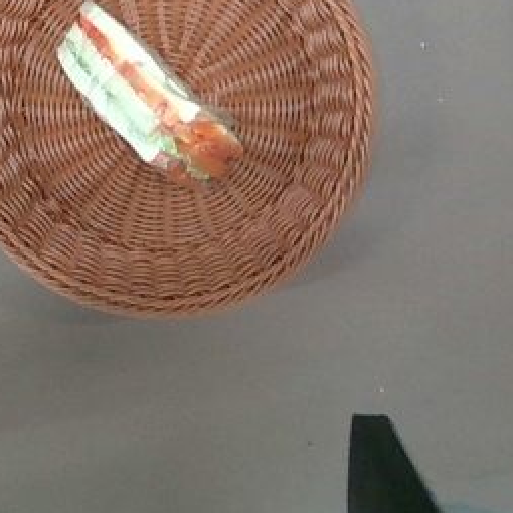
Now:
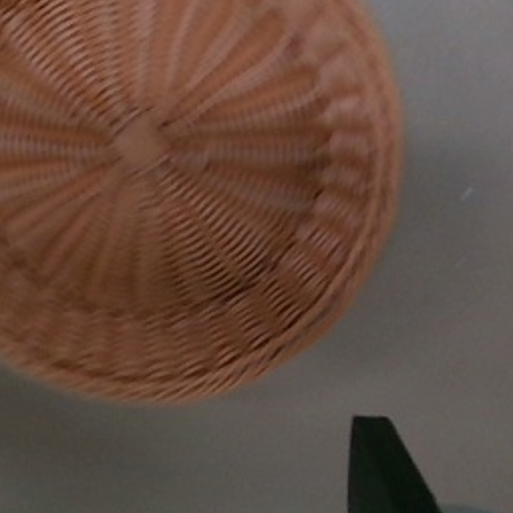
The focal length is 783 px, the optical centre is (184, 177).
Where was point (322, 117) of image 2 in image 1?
[293, 27]
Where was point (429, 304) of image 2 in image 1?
[430, 142]
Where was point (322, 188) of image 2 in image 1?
[314, 81]
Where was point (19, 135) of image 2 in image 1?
[65, 138]
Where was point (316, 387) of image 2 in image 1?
[371, 243]
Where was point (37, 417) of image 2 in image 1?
[162, 361]
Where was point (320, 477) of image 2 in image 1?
[403, 315]
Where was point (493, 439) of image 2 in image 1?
out of view
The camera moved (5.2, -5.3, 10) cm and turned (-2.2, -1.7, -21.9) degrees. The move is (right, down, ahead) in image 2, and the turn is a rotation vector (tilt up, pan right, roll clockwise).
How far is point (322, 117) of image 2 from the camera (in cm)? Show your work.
Same point in image 1: (293, 27)
Lens distortion: small
Without the rotation = (293, 27) rotated by (2.2, 1.7, 21.9) degrees = (372, 52)
Parallax in y = 52 - 117 = -65 px
Pixels from centre = 52 - 177 = -125 px
Depth = (focal length × move down - pixels from centre × move ahead) / parallax = (783 × (-5.3) - (-125) × 10) / (-65) = (-4149.9 - (-1250)) / (-65) = -2899.9 / (-65) = 44.6 cm
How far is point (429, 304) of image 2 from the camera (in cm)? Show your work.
Same point in image 1: (430, 142)
Lens distortion: small
Without the rotation = (430, 142) rotated by (2.2, 1.7, 21.9) degrees = (456, 212)
Parallax in y = 212 - 304 = -92 px
Pixels from centre = 212 - 177 = 35 px
Depth = (focal length × move down - pixels from centre × move ahead) / parallax = (783 × (-5.3) - 35 × 10) / (-92) = (-4149.9 - 350) / (-92) = -4499.9 / (-92) = 48.9 cm
